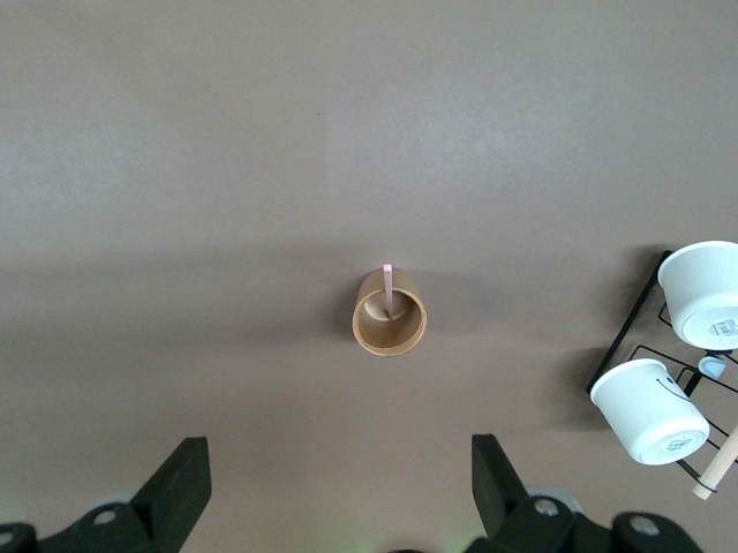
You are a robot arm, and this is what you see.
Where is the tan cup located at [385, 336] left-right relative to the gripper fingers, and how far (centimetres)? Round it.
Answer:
3 centimetres to the right or so.
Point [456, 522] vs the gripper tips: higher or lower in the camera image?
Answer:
Point [456, 522] is lower in the camera image.
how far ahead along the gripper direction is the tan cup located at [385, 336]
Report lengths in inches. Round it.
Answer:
The tan cup located at [385, 336] is 16 inches ahead.
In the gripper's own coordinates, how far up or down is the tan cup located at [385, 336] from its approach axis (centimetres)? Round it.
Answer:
The TCP, moving up or down in the gripper's own frame to center on the tan cup located at [385, 336], needs to go 6 centimetres down.
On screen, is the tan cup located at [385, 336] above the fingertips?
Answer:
Yes.
